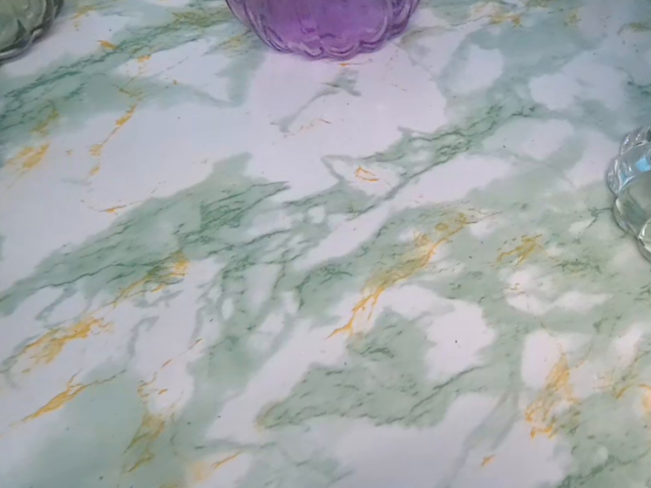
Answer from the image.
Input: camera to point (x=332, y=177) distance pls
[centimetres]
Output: 28.8 centimetres
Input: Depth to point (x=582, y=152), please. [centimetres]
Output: 27.3 centimetres
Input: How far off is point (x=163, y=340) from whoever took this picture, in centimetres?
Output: 26.0 centimetres
